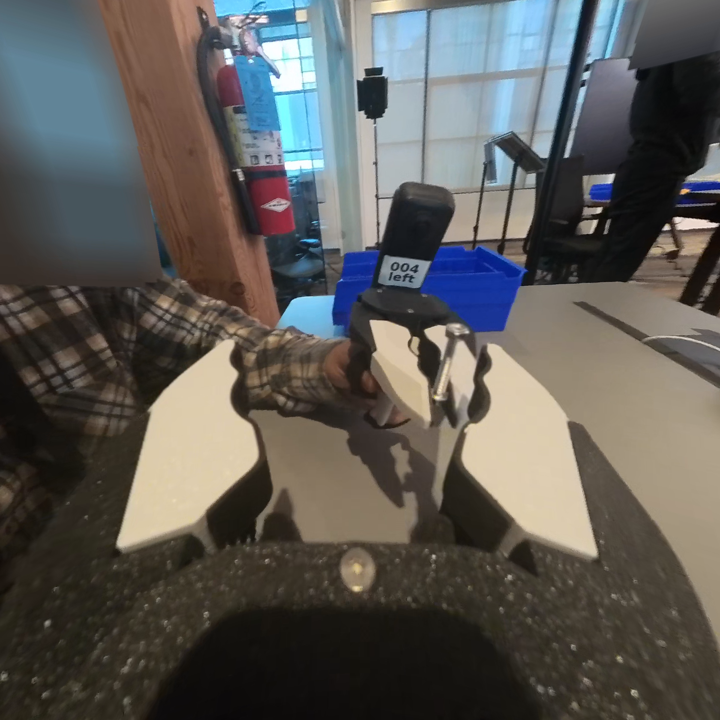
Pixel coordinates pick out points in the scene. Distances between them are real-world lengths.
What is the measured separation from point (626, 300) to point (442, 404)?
65.2 cm

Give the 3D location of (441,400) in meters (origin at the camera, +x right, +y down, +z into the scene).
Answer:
(0.043, 0.021, 0.159)

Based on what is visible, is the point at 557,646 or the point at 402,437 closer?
the point at 557,646

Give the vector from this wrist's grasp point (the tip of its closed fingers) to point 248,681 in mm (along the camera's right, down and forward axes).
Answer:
(-14, 50, -105)

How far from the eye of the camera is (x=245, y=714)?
3.6 centimetres

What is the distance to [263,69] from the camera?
0.571 metres

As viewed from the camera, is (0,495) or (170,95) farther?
(170,95)

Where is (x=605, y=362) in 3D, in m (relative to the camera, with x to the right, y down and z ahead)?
(0.332, 0.003, 0.409)

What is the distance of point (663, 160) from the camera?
57.00 inches

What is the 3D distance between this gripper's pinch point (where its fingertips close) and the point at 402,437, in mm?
196

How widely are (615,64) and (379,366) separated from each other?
465.7 centimetres

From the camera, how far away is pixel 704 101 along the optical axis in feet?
4.223

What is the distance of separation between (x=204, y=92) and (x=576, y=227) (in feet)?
8.905

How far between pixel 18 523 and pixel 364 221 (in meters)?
5.008

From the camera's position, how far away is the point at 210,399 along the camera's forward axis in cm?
8.9

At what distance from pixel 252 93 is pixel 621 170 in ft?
6.583

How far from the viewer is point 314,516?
0.793 ft

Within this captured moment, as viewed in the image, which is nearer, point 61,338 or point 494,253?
point 61,338

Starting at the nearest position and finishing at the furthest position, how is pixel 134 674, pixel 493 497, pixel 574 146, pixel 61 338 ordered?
pixel 134 674 < pixel 493 497 < pixel 61 338 < pixel 574 146

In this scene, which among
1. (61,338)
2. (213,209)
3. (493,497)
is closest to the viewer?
(493,497)

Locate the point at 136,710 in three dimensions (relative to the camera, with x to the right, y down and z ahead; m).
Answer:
(-0.027, 0.042, 0.036)

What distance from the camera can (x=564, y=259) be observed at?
7.057ft

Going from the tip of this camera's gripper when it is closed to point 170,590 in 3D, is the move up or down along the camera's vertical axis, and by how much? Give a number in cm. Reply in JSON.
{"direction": "down", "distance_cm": 4.5}

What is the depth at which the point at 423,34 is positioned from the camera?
3.852 meters

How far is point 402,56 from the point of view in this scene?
396.1cm

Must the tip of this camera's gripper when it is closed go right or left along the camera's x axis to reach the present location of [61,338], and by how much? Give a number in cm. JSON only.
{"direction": "left", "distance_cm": 27.5}

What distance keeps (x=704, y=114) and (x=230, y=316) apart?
2.176 meters
